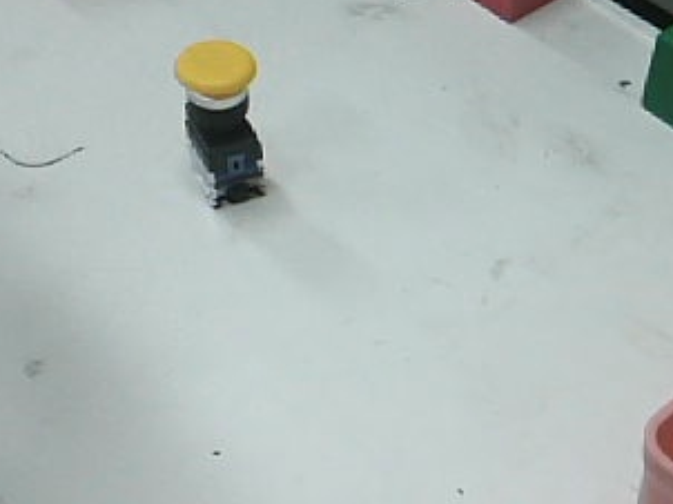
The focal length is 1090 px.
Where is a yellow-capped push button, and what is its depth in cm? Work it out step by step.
Location: (219, 65)
Edge pixels: (177, 69), (255, 69)
Apparent size = 255 - 177 = 78 px
True size ≈ 3.6 cm
Depth = focal length * true size / apparent size = 1090 * 3.6 / 78 = 50.3 cm
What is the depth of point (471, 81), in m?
0.647
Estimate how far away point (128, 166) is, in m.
0.584
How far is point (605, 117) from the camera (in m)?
0.635
